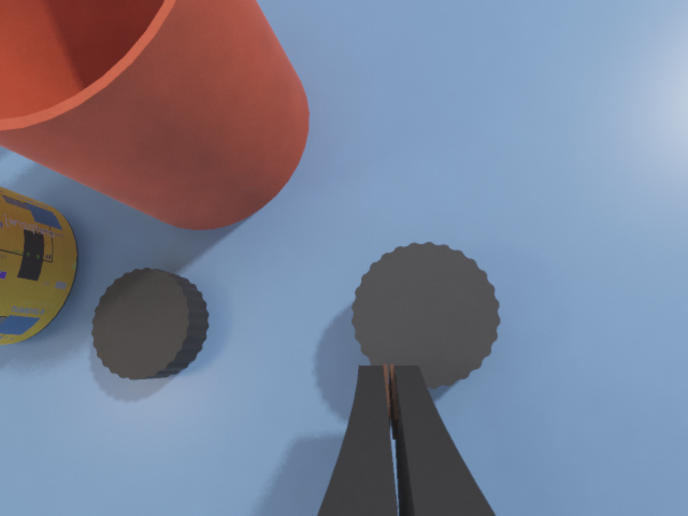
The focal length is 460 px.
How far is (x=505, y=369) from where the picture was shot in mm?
155

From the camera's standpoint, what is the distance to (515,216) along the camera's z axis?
0.542 ft

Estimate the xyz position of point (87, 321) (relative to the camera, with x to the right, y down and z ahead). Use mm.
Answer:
(-111, 28, 198)

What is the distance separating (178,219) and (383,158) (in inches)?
3.33

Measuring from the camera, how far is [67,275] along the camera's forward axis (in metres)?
0.194

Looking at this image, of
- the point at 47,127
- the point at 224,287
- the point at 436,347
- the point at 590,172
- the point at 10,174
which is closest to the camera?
the point at 47,127

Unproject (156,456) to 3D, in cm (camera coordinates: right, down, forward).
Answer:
(-7.3, 7.7, 17.7)

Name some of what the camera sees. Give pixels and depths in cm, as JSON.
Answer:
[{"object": "cap", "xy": [427, 313], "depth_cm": 14.1}, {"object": "mug", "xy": [160, 108], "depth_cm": 11.9}]

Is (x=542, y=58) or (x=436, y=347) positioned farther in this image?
(x=542, y=58)

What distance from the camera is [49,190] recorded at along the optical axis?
21.8 centimetres

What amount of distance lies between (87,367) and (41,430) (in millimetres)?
32

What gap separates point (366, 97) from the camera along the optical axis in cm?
18.9

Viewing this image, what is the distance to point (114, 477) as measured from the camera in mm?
180

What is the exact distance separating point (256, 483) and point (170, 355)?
0.185 feet

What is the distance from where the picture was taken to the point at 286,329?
0.578ft

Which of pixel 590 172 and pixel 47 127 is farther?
pixel 590 172

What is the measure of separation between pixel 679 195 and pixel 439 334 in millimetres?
97

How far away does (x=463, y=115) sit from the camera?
178 millimetres
